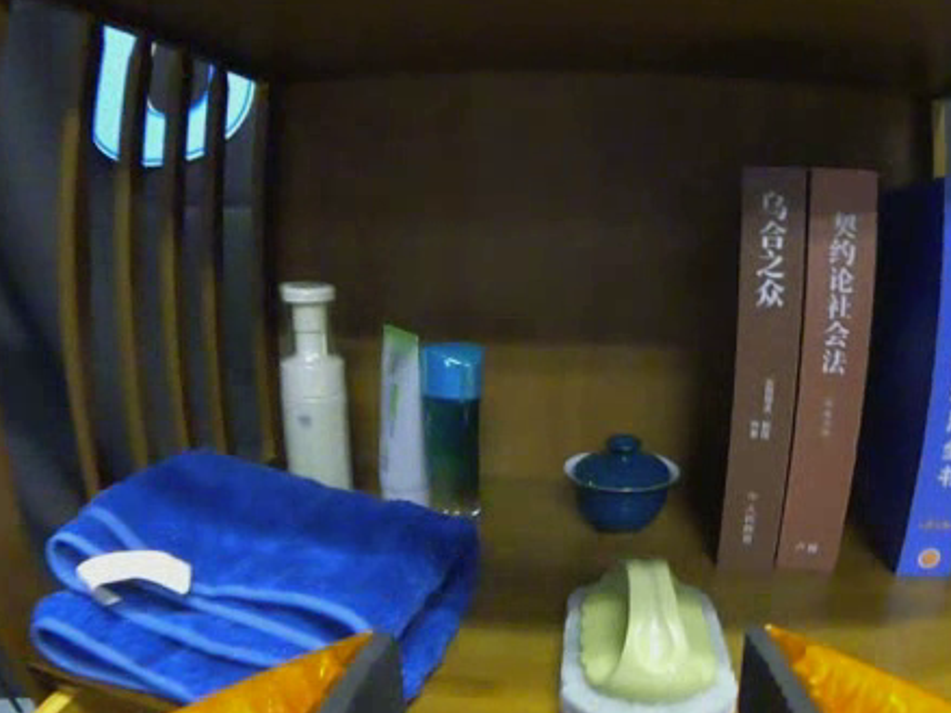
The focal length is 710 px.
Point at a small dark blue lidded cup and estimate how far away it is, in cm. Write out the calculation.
Location: (622, 480)
Edge pixels: (576, 511), (669, 460)
Apparent size = sqrt((669 - 576)^2 + (511 - 460)^2) = 106 px
True size ≈ 7.2 cm
Depth = focal length * true size / apparent size = 710 * 7.2 / 106 = 48.2 cm
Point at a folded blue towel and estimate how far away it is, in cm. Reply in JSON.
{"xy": [250, 573], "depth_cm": 27.0}
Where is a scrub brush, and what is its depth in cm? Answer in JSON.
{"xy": [646, 659], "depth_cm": 25.6}
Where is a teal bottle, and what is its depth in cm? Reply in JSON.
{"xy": [453, 425], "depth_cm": 44.2}
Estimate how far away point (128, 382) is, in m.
0.35
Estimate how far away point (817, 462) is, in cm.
39.2
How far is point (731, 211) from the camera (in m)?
0.53
